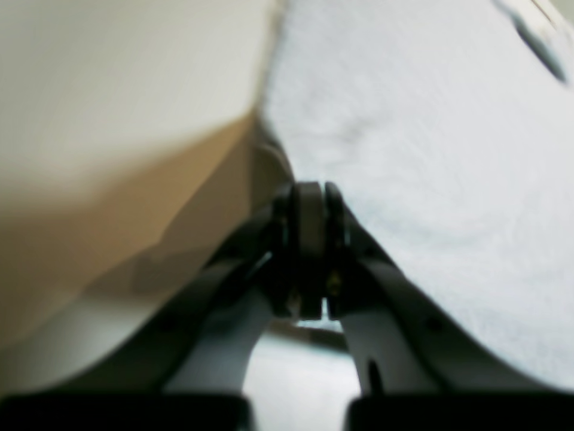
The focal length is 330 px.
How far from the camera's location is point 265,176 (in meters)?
0.182

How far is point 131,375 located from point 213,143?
0.137 m

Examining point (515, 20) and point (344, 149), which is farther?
point (515, 20)

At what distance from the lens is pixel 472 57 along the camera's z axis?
0.328 m

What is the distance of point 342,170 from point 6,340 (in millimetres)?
178

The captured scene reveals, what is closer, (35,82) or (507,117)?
(35,82)

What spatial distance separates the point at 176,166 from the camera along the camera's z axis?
162mm

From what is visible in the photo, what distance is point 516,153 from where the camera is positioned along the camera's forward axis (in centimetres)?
31.5

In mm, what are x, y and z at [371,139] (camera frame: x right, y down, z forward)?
(60, -54, 228)

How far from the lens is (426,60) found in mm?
287

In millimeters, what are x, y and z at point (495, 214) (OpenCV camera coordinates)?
(181, -1, 271)

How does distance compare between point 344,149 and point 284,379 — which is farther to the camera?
point 344,149

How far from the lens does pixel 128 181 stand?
0.494 ft

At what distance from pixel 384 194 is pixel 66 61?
0.188 metres

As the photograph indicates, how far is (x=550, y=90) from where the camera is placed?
39.5cm

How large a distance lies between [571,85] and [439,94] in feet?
1.044

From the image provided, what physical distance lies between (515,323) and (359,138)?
7.58 inches

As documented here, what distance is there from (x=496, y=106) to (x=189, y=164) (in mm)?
318

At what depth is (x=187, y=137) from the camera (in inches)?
6.66

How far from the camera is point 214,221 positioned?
163mm

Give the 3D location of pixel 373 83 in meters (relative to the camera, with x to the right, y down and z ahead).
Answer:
(0.066, -0.101, 0.246)

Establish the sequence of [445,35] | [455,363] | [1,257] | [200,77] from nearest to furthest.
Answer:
[455,363] < [1,257] < [200,77] < [445,35]

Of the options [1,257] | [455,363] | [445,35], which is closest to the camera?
[455,363]
